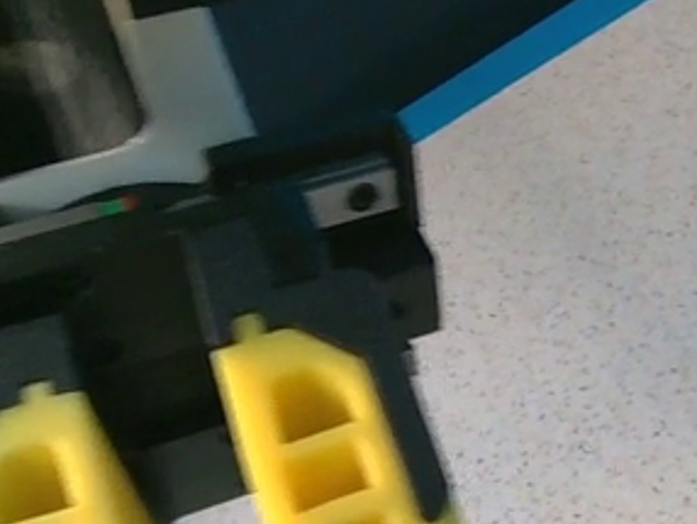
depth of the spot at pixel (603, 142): 63.5 centimeters
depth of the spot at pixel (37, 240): 15.1 centimeters
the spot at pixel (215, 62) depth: 15.4 centimeters
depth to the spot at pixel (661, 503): 42.5 centimeters
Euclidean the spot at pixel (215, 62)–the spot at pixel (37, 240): 3.8 centimeters
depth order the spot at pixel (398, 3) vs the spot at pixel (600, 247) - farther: the spot at pixel (398, 3)
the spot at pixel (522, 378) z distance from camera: 52.5 centimeters
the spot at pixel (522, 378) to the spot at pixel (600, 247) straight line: 10.1 centimeters
